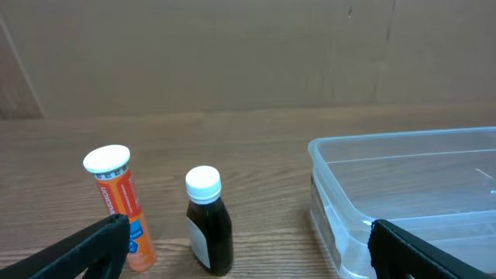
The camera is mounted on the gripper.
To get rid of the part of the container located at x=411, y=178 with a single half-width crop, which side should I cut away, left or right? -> right
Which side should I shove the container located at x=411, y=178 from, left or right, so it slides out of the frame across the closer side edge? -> left
